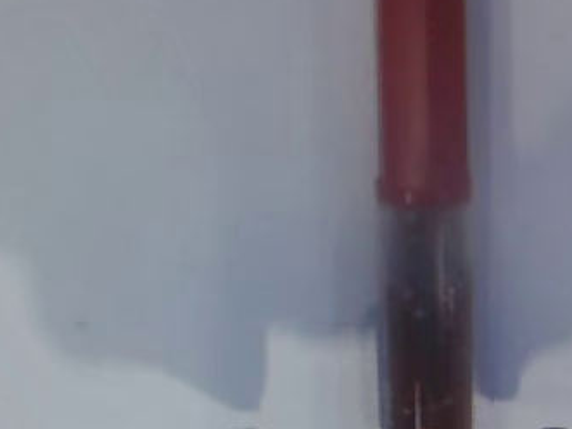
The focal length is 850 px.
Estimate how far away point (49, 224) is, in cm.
13.2
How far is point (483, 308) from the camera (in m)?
0.138
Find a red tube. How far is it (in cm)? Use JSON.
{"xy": [424, 189], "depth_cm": 12.1}
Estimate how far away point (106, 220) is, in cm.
13.2
